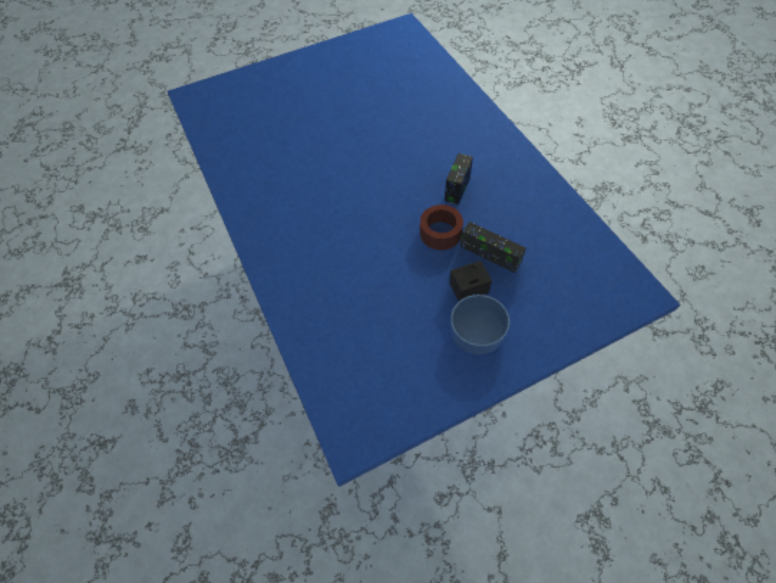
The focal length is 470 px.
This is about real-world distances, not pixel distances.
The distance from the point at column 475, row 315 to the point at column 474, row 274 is 9.6 centimeters.
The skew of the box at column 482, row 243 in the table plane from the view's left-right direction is 33 deg.
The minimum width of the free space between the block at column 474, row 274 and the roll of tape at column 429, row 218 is 9.8 centimeters.
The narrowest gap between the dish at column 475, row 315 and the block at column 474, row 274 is 1.6 centimeters.
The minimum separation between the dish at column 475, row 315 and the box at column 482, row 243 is 12.5 centimeters.
